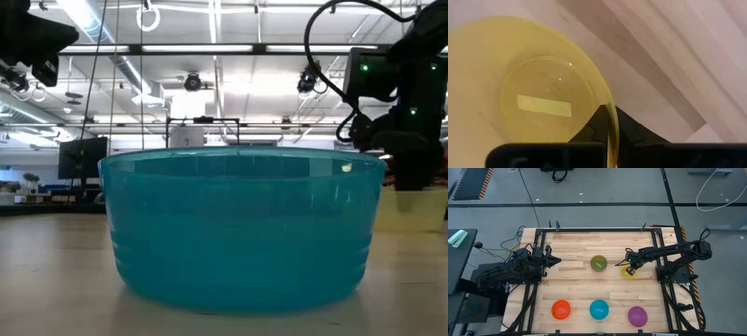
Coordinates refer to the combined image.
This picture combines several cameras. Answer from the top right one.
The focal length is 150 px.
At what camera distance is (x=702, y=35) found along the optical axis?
0.123 m

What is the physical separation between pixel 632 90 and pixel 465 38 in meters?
0.143

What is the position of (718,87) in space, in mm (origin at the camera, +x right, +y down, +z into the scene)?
(105, 3, 128)

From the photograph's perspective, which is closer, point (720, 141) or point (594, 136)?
point (594, 136)

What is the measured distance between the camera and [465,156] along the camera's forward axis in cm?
13.9

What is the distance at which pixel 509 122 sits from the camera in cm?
13.9

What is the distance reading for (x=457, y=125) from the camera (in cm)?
13.4

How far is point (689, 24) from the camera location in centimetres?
12.2

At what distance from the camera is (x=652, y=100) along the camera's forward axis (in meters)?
0.131

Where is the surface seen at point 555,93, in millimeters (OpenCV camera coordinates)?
(-35, 7, 130)

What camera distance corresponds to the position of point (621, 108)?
13.3 cm

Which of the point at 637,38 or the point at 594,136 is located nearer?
the point at 594,136

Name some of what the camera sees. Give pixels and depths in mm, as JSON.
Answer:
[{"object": "yellow bowl", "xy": [541, 88], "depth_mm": 130}]

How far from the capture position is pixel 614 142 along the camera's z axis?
9.2cm

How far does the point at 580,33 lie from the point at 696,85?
108 mm

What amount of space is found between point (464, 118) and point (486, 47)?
67mm

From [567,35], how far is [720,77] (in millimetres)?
133
